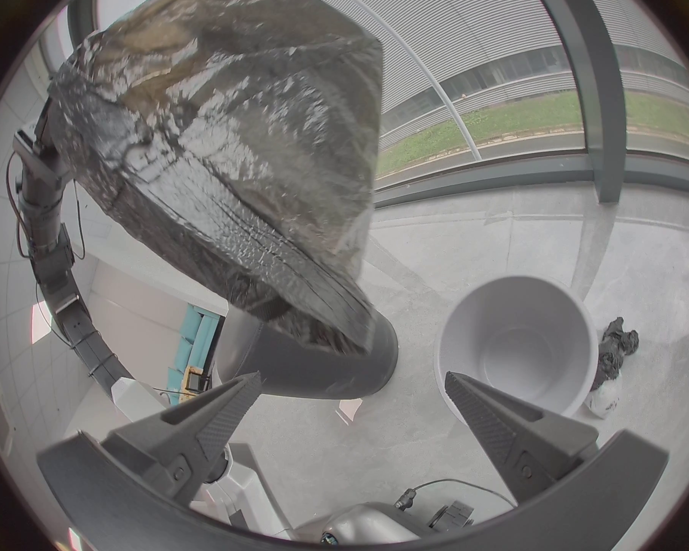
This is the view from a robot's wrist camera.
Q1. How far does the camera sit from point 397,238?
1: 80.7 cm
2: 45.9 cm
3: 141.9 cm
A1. 1: 80.7 cm

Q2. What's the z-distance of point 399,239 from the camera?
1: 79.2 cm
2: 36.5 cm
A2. 1: 79.2 cm

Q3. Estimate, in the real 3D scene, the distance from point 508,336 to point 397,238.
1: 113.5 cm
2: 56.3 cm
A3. 2: 56.3 cm

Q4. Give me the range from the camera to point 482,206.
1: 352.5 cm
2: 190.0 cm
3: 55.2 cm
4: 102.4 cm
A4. 3: 55.2 cm

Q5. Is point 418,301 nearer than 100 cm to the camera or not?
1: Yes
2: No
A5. 1: Yes

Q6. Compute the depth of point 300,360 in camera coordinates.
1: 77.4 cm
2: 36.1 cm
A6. 2: 36.1 cm

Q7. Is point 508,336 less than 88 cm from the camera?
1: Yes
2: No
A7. 1: Yes

